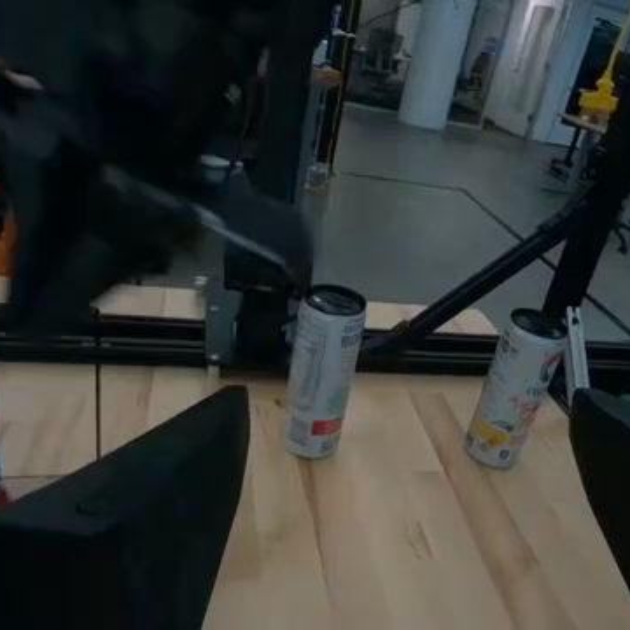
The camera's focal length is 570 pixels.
What's the z-distance of the can at (331, 307) from the camera?
46.8 cm

Width of the can at (331, 307) please.
5.3 cm

Need the can at (331, 307)'s length.
16.5 cm

